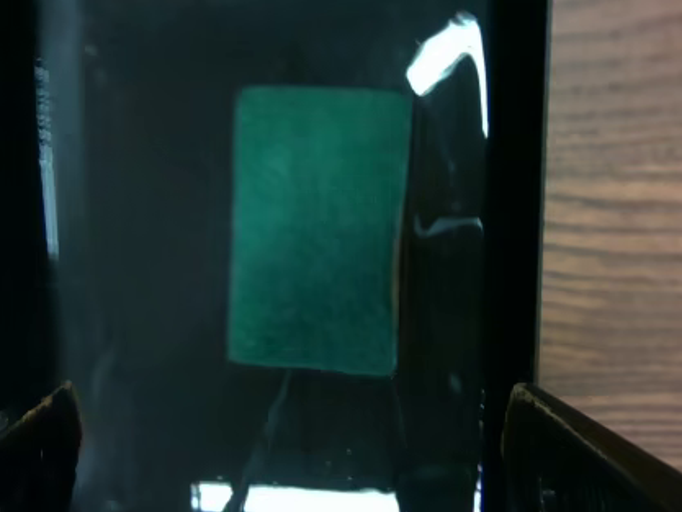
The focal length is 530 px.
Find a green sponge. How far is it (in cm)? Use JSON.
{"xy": [321, 148], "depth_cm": 16.6}
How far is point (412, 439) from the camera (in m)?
0.198
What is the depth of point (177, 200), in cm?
20.5
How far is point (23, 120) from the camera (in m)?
0.202
